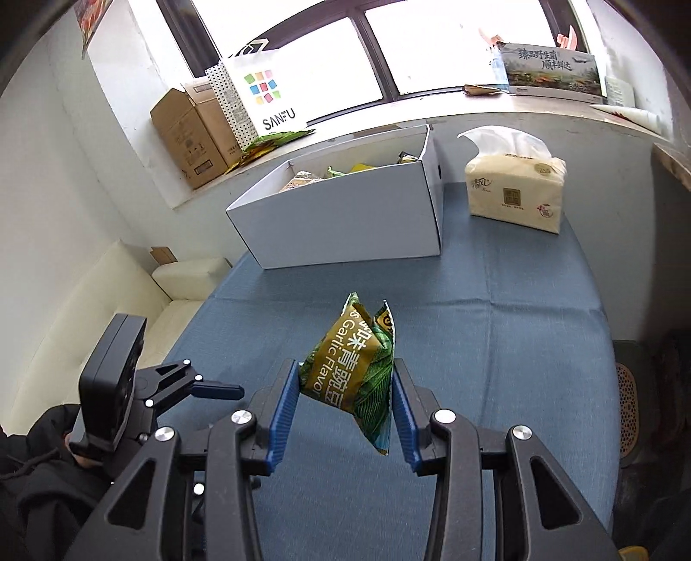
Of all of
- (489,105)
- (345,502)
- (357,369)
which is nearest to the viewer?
(357,369)

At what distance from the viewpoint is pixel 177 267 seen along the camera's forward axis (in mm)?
1040

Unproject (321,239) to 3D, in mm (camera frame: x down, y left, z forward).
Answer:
(-77, 24, 344)

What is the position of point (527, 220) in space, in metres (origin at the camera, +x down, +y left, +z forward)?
(-0.099, -0.238, 0.267)

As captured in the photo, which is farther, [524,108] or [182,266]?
[182,266]

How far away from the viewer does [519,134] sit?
0.685 ft

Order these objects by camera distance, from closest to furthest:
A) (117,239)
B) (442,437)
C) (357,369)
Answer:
(442,437) → (357,369) → (117,239)

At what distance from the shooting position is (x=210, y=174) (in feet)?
2.636

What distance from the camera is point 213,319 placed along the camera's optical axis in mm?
387

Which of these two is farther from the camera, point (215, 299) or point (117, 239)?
point (117, 239)

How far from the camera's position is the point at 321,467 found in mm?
181

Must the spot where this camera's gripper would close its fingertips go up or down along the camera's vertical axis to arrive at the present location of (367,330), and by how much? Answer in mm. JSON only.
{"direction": "up", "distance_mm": 22}

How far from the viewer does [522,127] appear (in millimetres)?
289

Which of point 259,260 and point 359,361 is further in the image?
point 259,260

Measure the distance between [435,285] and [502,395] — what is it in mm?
139

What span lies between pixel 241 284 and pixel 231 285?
0.023 m

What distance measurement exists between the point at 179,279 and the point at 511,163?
3.907 feet

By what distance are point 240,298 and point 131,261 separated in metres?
1.118

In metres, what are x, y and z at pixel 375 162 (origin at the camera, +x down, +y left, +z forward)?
(-0.242, -0.063, 0.427)

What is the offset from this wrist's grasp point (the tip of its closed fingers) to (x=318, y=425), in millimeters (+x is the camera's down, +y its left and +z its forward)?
(73, 20, 80)

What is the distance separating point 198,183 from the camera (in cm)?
84.2

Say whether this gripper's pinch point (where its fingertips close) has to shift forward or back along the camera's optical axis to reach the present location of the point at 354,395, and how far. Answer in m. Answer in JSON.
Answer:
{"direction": "back", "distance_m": 0.020}

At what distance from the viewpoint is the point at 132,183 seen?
2.537 feet

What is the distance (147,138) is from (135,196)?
286mm

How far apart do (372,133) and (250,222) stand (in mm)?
276

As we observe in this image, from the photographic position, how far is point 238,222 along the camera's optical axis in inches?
14.40

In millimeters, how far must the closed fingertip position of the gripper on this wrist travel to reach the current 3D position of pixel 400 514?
120
